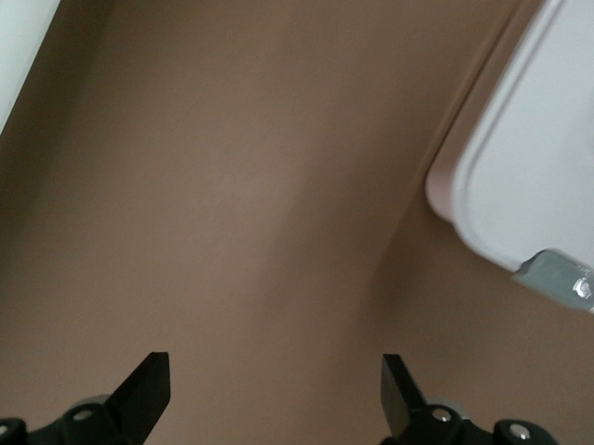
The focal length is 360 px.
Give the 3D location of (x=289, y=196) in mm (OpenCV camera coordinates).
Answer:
(-12, -34, 408)

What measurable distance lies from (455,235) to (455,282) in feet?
0.18

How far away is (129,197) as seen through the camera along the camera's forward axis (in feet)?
1.32

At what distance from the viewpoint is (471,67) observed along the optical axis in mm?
391

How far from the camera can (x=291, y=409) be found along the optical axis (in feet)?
1.45

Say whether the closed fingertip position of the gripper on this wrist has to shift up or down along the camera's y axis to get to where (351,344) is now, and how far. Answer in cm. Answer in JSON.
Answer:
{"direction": "down", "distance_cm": 8.0}

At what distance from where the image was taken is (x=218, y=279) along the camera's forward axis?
1.373ft

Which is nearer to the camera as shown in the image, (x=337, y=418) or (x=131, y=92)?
(x=131, y=92)

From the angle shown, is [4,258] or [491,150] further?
[4,258]

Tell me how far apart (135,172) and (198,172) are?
0.07 metres

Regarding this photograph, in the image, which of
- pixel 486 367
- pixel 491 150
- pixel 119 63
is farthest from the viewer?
pixel 486 367

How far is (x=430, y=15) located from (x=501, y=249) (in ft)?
0.88

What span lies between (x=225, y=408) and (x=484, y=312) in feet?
1.10

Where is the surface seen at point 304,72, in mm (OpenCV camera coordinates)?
(5, -167, 390)

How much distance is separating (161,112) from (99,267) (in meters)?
0.19

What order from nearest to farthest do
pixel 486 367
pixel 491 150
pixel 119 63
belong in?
1. pixel 491 150
2. pixel 119 63
3. pixel 486 367

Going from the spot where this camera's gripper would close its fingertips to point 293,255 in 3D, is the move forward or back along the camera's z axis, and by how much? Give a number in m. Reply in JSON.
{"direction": "forward", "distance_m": 0.253}

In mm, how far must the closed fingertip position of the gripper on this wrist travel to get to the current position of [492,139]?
221

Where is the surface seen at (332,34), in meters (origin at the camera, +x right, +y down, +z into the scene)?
(0.035, -0.207, 0.385)

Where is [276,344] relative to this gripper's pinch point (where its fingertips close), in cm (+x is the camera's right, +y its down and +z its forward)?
(-1.8, 7.9, 26.6)

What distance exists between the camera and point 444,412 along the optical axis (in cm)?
10.5

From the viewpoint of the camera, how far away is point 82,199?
1.316 feet

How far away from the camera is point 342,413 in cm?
44.3

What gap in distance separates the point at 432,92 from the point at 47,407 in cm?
58.7

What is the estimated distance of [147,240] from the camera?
410mm

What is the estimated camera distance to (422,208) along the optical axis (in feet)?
1.36
